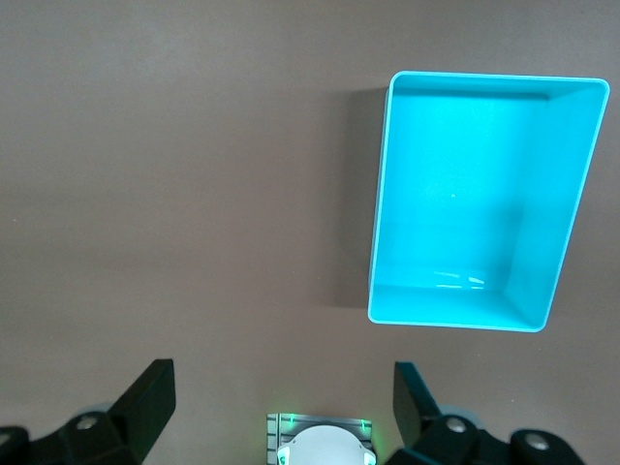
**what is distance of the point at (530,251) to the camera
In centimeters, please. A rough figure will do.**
53

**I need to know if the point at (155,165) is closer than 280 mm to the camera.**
No.

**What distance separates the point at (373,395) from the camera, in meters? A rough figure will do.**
0.67

